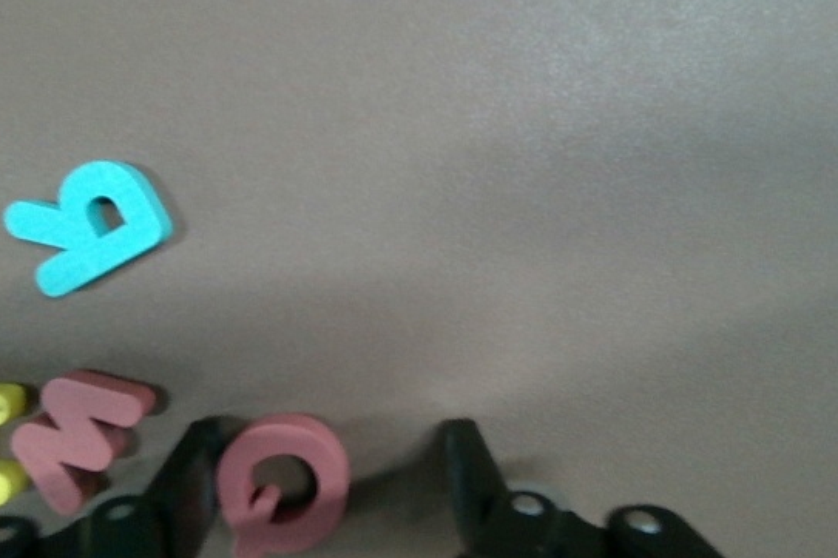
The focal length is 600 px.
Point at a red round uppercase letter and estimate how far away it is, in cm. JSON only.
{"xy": [263, 529], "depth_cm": 14.5}
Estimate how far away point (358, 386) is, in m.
0.150
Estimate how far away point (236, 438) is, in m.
0.144
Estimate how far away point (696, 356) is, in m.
0.147
